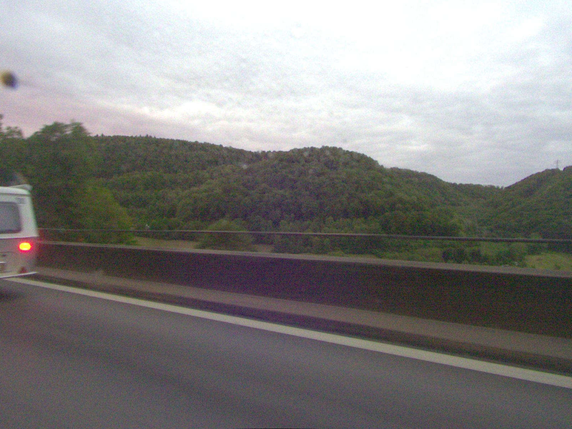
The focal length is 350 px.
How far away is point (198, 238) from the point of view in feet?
223

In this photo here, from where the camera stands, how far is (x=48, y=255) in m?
6.58

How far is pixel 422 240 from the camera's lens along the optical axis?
16.9 feet

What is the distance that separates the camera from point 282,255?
6.46 m

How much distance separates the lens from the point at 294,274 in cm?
594

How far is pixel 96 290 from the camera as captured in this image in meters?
7.49

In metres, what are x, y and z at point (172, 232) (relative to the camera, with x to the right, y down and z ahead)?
(-2.52, 0.38, 7.70)

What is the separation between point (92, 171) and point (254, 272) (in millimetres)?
56791

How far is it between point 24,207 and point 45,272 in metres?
1.23

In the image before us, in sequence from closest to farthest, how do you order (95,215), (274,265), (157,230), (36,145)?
(274,265), (157,230), (36,145), (95,215)

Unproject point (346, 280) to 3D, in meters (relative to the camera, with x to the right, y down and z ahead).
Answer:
(0.94, 0.98, 5.44)

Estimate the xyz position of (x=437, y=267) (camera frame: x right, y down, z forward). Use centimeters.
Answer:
(211, 71, 495)

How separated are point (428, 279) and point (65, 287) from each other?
7.54 meters

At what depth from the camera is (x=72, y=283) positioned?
8.04 meters

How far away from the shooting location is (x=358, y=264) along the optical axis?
18.0 ft

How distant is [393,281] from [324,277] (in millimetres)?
1089

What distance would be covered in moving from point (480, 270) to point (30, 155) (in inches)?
2614

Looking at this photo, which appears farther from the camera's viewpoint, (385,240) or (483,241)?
(385,240)

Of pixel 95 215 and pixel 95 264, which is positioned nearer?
pixel 95 264

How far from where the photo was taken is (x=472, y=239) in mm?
4791

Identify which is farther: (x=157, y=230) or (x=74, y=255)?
(x=74, y=255)

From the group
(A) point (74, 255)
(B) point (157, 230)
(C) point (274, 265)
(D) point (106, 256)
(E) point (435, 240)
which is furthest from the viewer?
(A) point (74, 255)

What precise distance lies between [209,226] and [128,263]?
203 ft
